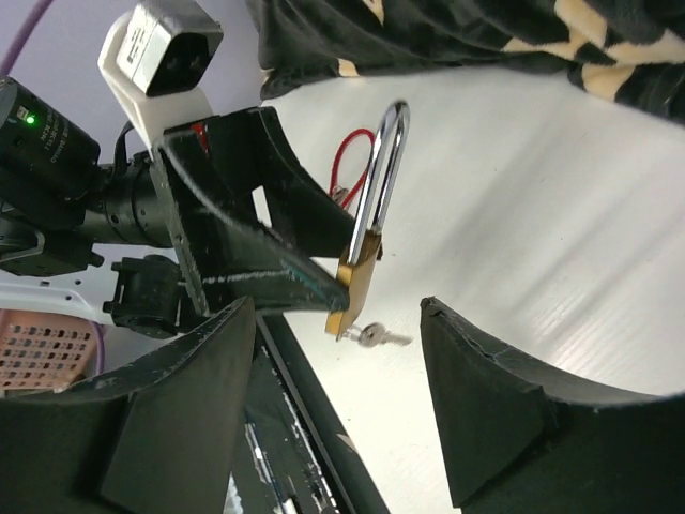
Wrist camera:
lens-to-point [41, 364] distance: 762 millimeters
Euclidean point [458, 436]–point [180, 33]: 199 millimeters
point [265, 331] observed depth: 514 millimeters
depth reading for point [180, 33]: 189 millimeters
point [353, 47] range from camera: 458 millimeters
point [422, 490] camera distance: 328 millimeters
